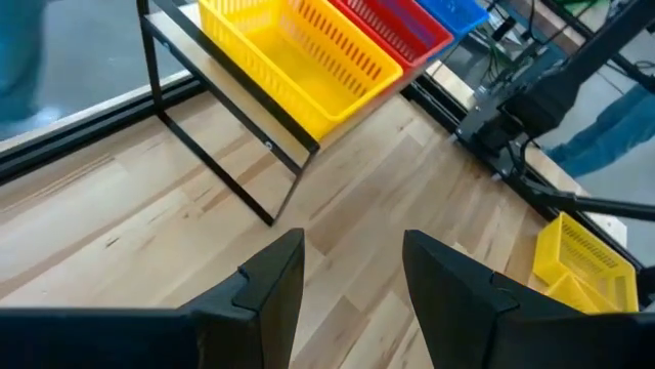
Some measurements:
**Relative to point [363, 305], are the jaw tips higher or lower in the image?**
higher

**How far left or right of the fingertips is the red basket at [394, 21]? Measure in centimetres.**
7.0 cm to the right

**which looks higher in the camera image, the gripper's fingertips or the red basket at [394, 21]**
the red basket at [394, 21]

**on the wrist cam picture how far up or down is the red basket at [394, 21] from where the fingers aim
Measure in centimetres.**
11.1 cm up

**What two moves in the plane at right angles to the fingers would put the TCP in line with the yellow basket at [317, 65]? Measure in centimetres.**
2.4 cm to the left, then 5.7 cm up

